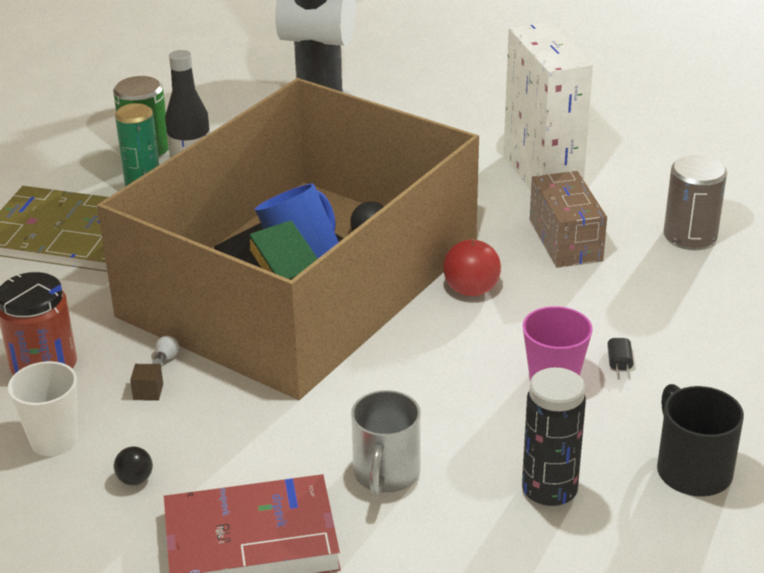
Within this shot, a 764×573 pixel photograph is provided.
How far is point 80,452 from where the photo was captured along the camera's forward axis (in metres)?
1.586

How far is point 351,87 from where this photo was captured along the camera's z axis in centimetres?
229.8

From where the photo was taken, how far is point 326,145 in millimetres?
1986

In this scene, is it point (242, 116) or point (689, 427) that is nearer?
point (689, 427)

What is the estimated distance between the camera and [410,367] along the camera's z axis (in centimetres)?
170.1

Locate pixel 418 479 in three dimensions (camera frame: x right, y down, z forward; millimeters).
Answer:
(41, 213, 1541)

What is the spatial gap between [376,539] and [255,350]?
0.304 meters

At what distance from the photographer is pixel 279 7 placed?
2.058 m

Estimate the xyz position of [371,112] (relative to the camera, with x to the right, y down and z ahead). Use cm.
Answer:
(-1.4, -23.8, 190.3)

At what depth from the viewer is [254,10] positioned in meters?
2.552

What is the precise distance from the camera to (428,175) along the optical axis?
1739mm

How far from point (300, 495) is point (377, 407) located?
135 millimetres

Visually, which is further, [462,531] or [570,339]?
[570,339]

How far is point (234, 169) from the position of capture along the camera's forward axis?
6.231 ft

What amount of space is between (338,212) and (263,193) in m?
0.109

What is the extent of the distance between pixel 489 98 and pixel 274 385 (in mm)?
790

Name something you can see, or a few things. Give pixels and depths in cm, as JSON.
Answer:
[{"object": "cube", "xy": [146, 382], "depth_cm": 164.2}, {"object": "can", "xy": [136, 141], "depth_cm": 196.2}]

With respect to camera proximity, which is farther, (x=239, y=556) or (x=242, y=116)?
(x=242, y=116)
